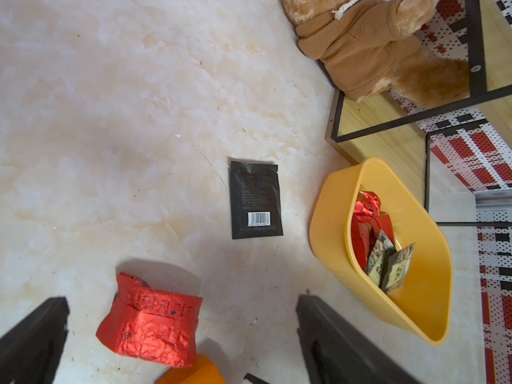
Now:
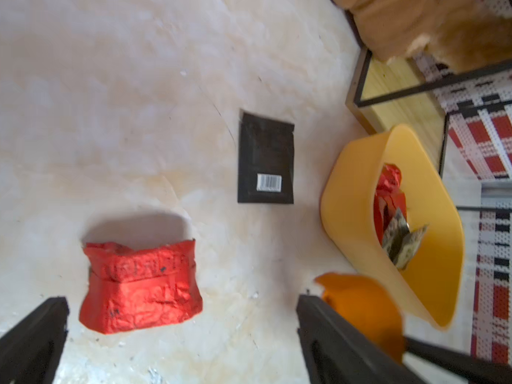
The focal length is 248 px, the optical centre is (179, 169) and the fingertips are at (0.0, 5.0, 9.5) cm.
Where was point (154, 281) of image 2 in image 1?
[164, 320]
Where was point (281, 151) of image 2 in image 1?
[267, 189]
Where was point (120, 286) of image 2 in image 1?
[138, 314]
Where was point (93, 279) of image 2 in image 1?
[116, 303]
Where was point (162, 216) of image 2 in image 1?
[167, 258]
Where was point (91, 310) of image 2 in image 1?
[109, 329]
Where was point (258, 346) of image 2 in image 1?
[261, 369]
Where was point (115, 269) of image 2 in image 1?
[138, 299]
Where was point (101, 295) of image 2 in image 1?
[121, 318]
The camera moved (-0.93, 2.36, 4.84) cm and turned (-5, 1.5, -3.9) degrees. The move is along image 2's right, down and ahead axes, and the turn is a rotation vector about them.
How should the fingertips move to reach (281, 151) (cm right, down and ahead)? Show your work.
Same point in image 1: (267, 189)
Lens distortion: small
Corrected for the turn = (267, 189) rotated by (5, -1.5, 3.9) degrees = (259, 173)
Parallax in x = 259 − 281 = -22 px
Pixels from centre = 259 − 179 = 80 px
Depth = (focal length × move right − pixels from centre × move ahead) ÷ parallax = (248 × (-0.93) − 80 × 4.84) ÷ (-22) = (-230.64 − 387.2) ÷ (-22) = -617.84 ÷ (-22) = 28.1 cm
Right of the camera = (x − centre x) × depth ÷ focal length = (281 − 179) × 28.1 ÷ 248 = 11.6 cm
Down from the camera = (y − centre y) × depth ÷ focal length = (151 − 169) × 28.1 ÷ 248 = -2.0 cm
From the fingertips = (right, down, depth) − fingertips = (11.6, -2.0, 28.1) − (0.0, 5.0, 9.5) = (11.6, -7.0, 18.6) cm
Is that point where the fingertips would close? no
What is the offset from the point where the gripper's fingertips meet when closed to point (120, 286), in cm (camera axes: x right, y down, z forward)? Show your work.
Same point in image 1: (138, 314)
Lens distortion: small
Corrected for the turn = (138, 314) rotated by (5, -1.5, 3.9) degrees = (125, 284)
Parallax in x = 125 − 120 = 5 px, too small to triangulate
Depth by eye ≈ 16.9 cm
Right of the camera ≈ -4.1 cm
Down from the camera ≈ 7.5 cm
From the fingertips = (right, down, depth) − fingertips = (-4.1, 7.5, 16.9) − (0.0, 5.0, 9.5) = (-4.1, 2.5, 7.4) cm
Is that point where the fingertips would close? no
